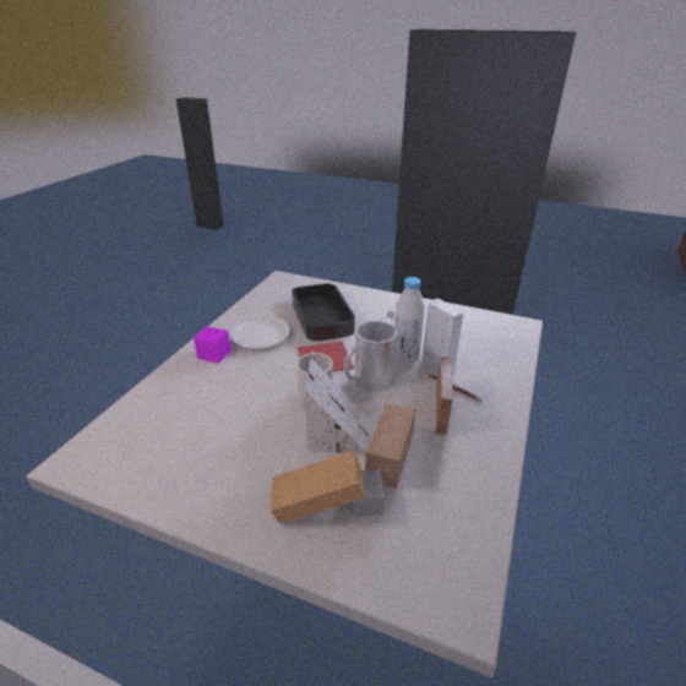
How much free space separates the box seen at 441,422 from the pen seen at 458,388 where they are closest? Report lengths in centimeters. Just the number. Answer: 1.2
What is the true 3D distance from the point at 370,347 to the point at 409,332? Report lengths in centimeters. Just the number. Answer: 12.7
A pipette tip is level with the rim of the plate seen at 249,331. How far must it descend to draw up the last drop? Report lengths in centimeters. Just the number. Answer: 1.3
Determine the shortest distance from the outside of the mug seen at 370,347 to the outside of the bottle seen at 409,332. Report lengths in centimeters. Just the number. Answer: 4.3
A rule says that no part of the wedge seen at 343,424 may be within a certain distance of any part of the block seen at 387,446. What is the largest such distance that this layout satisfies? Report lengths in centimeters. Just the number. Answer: 1.0
